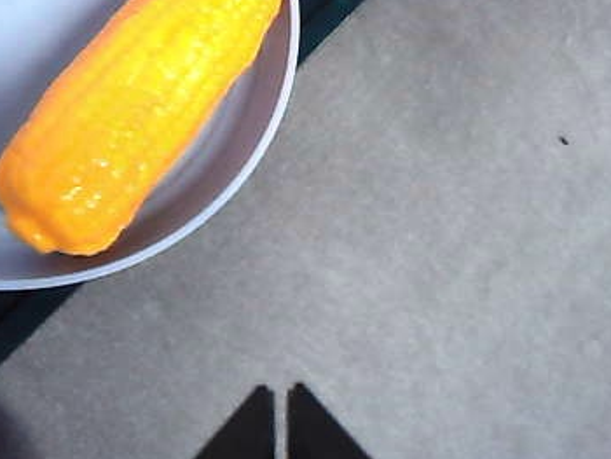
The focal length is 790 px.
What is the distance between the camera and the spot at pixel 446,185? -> ~343mm.
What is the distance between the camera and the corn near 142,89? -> ~248mm.
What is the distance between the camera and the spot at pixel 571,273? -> ~361mm.
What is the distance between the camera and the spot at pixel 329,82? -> ~330mm.
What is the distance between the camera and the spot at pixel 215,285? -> ~300mm.
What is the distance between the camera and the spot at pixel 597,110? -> ~380mm.
